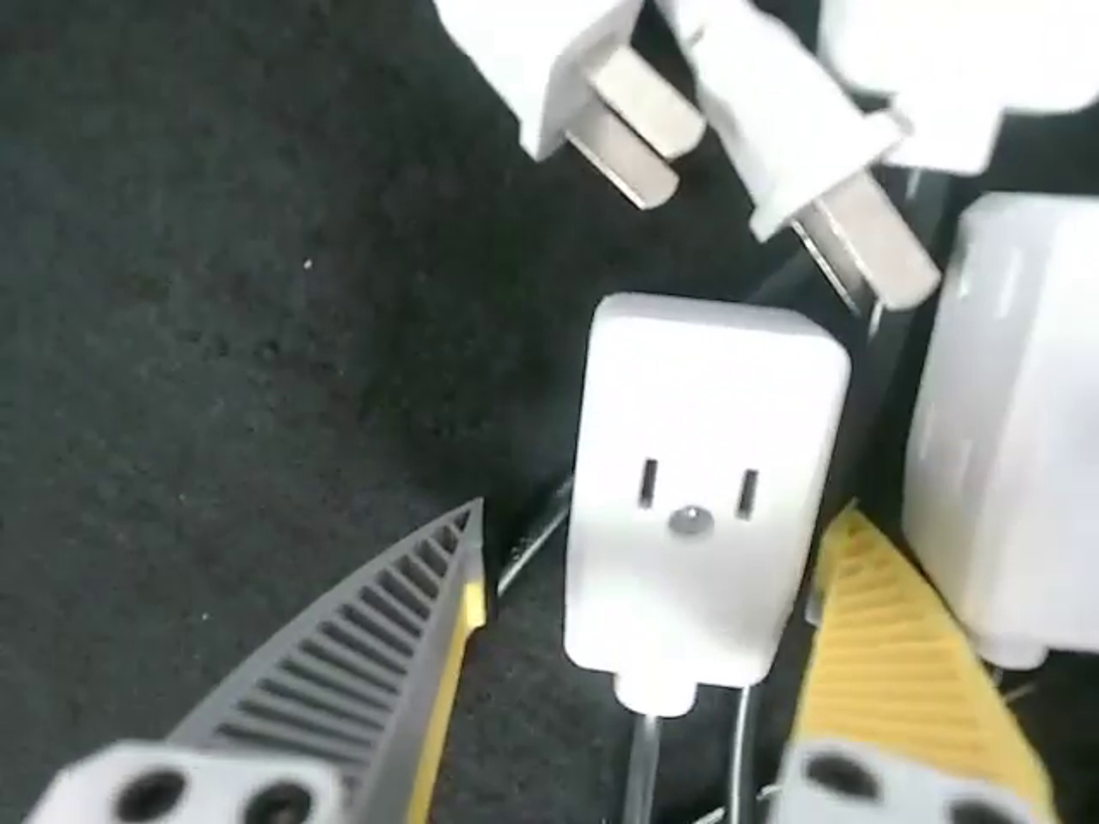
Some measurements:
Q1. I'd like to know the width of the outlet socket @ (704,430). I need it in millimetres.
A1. ~35 mm

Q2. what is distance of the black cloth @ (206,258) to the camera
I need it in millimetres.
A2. ~148 mm

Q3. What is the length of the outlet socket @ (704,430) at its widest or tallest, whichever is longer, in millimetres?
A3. ~66 mm

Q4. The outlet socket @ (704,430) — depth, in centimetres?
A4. ~11 cm

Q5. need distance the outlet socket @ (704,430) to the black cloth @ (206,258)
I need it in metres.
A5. ~0.10 m

